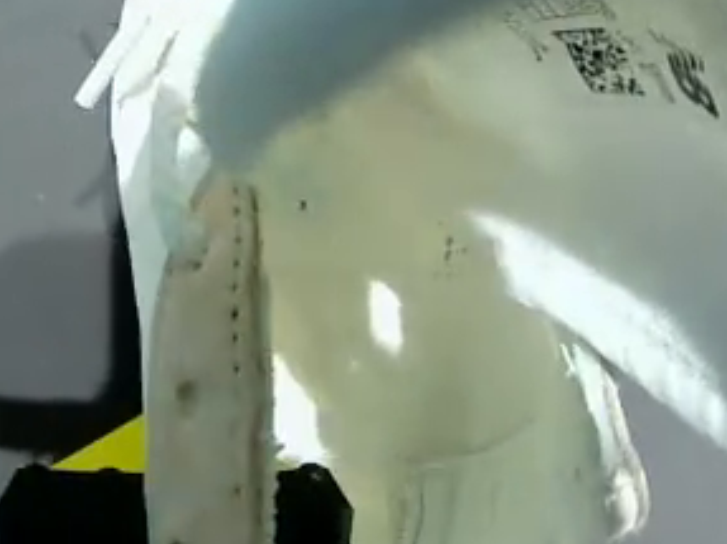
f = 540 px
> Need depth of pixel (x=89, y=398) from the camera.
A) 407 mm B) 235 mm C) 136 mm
C
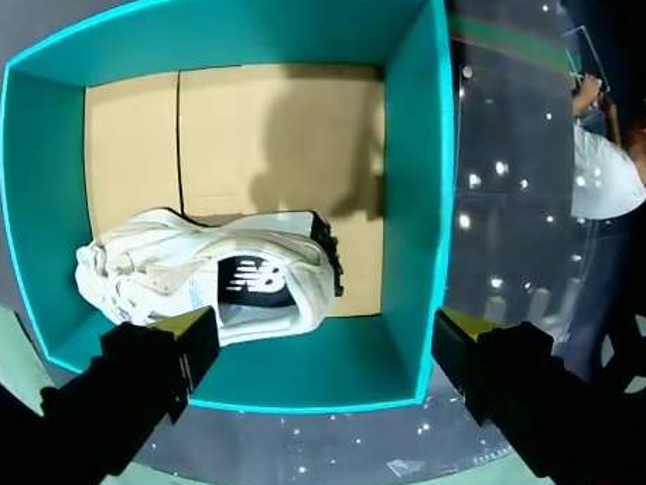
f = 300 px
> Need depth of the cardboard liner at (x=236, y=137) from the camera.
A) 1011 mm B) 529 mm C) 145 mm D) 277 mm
D
